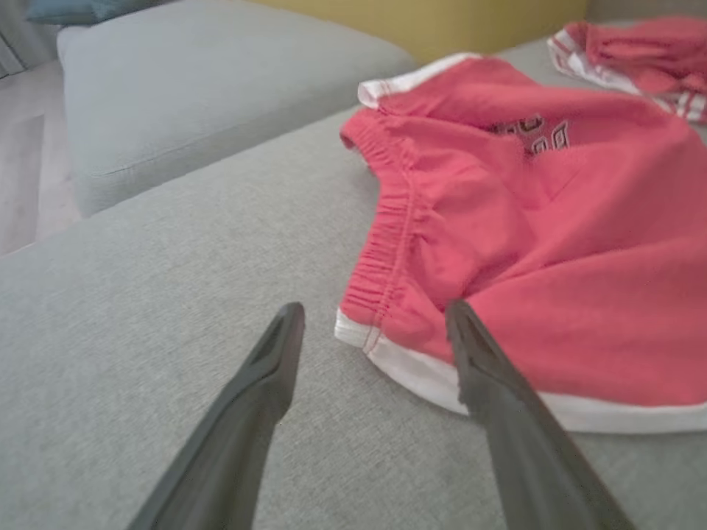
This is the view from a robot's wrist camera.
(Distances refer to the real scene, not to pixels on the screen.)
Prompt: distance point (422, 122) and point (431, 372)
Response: 13.8 cm

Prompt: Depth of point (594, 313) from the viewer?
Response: 14.6 cm

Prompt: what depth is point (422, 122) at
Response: 20.2 cm

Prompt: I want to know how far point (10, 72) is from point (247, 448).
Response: 378.3 cm

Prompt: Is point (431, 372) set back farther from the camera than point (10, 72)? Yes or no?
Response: no

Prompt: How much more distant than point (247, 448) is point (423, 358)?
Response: 7.1 cm

